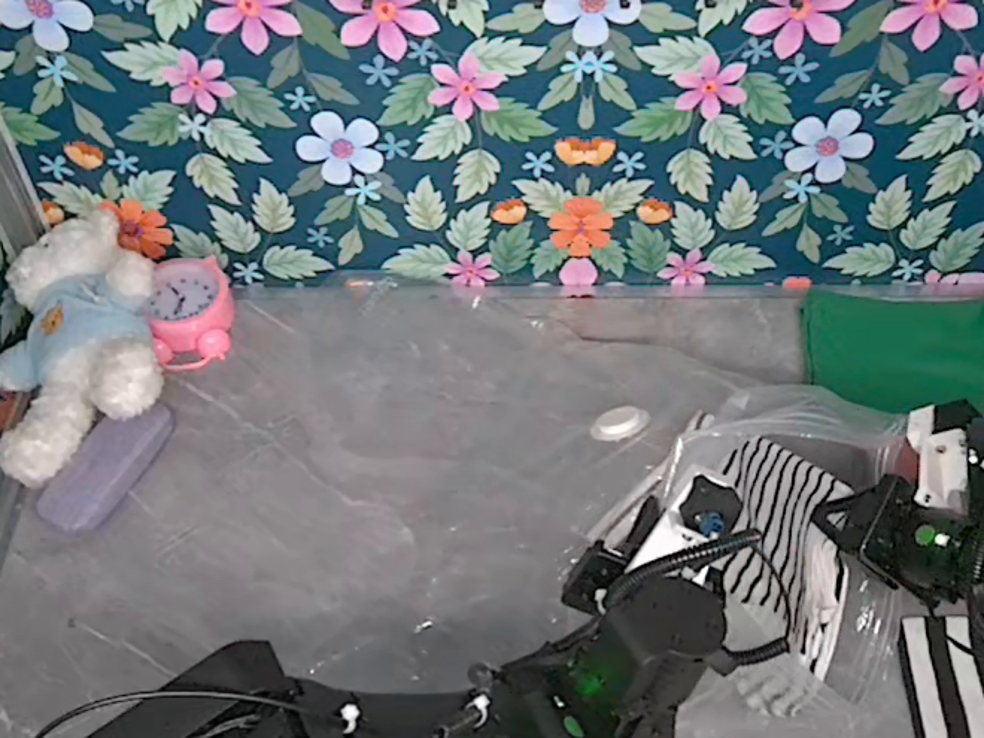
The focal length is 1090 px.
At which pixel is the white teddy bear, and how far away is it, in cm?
(85, 345), 107.8 cm
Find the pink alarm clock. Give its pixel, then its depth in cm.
(193, 303), 118.8 cm
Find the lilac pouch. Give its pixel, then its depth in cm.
(112, 455), 104.5 cm
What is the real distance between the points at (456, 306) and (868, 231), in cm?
46.2
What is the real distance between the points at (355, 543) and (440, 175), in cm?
39.2
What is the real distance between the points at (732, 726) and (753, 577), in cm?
13.0
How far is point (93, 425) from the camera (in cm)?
107.1
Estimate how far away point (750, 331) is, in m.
1.192
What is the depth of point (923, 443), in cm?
82.2
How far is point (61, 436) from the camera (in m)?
1.037
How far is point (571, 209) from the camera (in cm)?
118.6
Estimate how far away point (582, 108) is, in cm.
108.7
